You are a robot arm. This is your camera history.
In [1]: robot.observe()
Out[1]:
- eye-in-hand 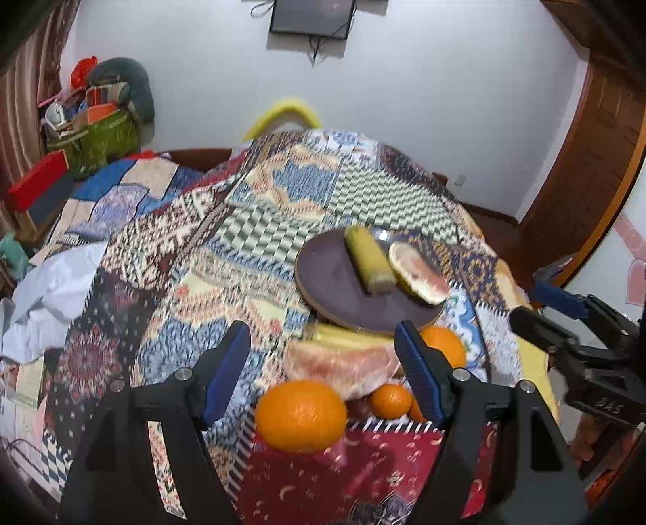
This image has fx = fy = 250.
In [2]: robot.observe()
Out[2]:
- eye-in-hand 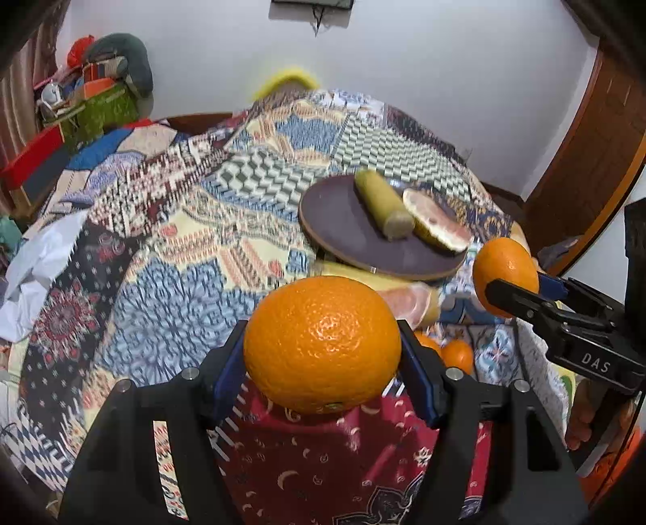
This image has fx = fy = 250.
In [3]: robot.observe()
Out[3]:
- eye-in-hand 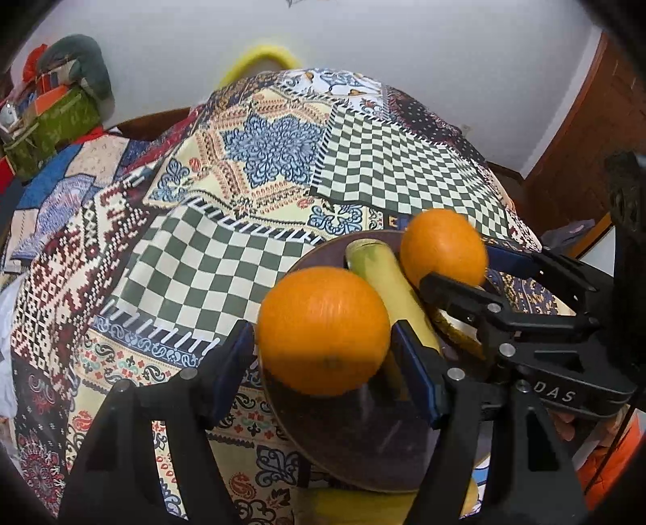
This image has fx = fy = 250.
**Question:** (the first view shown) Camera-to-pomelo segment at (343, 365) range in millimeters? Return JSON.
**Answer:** {"estimate_mm": 196}

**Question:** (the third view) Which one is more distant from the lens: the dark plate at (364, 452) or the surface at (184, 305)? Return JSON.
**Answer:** {"estimate": "surface at (184, 305)"}

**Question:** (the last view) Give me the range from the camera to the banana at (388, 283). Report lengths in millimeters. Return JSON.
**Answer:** {"estimate_mm": 154}

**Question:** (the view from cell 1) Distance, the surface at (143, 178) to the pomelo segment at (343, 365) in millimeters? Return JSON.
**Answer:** {"estimate_mm": 876}

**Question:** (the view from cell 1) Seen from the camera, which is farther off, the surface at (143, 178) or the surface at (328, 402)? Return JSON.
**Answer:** {"estimate": "surface at (143, 178)"}

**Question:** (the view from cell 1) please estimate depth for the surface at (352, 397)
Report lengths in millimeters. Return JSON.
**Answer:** {"estimate_mm": 183}

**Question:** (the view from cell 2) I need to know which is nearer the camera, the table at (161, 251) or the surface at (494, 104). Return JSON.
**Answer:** {"estimate": "table at (161, 251)"}

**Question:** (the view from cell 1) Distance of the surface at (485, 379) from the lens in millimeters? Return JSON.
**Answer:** {"estimate_mm": 217}

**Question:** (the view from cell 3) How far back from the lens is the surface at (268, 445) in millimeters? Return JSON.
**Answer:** {"estimate_mm": 107}

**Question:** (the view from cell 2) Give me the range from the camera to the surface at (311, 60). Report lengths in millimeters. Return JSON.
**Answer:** {"estimate_mm": 1009}

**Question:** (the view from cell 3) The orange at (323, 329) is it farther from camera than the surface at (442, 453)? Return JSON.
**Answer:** {"estimate": true}

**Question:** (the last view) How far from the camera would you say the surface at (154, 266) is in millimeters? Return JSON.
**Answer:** {"estimate_mm": 141}

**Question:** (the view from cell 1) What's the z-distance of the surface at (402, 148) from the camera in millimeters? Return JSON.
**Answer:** {"estimate_mm": 1409}

